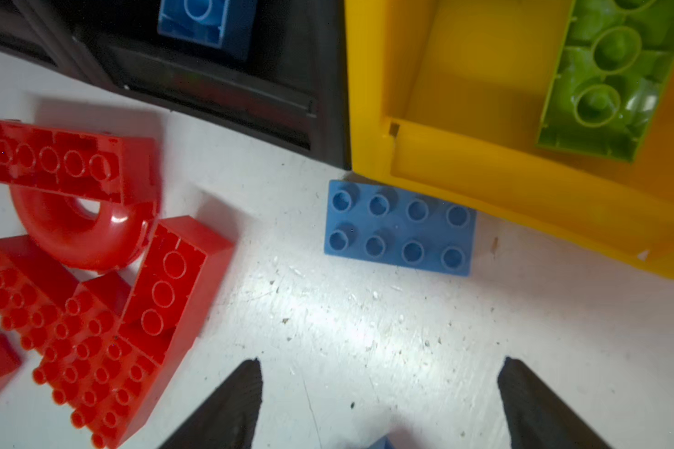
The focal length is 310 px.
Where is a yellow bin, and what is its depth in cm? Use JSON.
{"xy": [497, 39], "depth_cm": 13.1}
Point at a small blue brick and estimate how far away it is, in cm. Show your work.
Pixel: (393, 226)
Endpoints: (327, 215), (473, 239)
Span in the image = √((473 - 327)² + (239 - 215)²) = 148 px
Physical span ≈ 6.3 cm
Distance from the camera = focal length · physical span / span in the image = 310 · 6.3 / 148 = 13.2 cm
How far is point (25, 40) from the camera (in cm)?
12.1
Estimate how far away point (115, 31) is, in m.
0.124
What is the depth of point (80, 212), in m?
0.182
